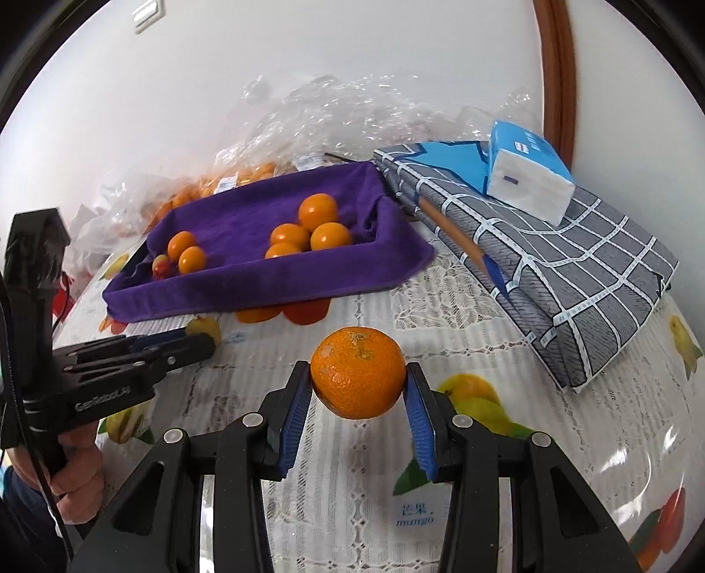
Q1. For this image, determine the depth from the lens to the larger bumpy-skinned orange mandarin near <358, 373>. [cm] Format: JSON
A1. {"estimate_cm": 10.0}

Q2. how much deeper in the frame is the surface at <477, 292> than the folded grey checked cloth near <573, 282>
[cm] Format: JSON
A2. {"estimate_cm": 4.4}

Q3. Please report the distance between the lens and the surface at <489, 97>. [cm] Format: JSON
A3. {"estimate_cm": 37.0}

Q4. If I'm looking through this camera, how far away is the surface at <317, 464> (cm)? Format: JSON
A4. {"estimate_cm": 12.1}

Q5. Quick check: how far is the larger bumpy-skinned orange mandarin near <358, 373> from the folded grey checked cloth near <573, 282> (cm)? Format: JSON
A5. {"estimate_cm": 16.0}

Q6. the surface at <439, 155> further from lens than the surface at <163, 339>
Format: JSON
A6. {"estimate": true}

